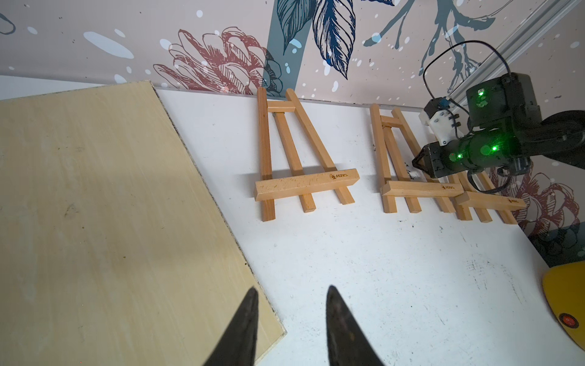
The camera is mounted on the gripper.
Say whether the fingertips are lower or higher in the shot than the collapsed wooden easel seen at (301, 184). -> Lower
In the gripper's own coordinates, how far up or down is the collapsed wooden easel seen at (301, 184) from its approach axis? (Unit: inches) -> 2.7 inches down
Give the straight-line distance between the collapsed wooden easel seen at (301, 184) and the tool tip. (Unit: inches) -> Approx. 9.4 inches
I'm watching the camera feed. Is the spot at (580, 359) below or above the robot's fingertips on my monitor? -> Below
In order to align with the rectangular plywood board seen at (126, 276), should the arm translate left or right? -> Left
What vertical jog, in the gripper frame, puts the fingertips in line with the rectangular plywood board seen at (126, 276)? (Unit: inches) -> 4.3 inches down
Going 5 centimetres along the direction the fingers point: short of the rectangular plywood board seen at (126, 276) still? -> Yep
